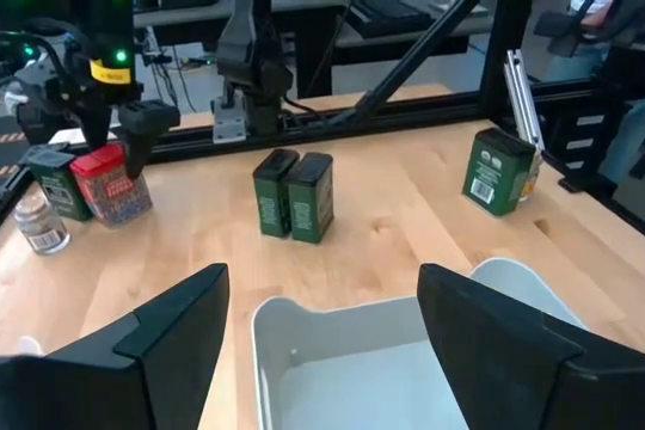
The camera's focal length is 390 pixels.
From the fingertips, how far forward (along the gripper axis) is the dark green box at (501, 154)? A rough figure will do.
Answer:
about 12 in
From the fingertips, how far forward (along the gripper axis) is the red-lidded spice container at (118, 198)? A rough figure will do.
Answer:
about 13 in
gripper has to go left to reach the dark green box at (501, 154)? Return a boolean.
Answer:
false
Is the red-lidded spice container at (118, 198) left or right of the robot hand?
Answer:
left
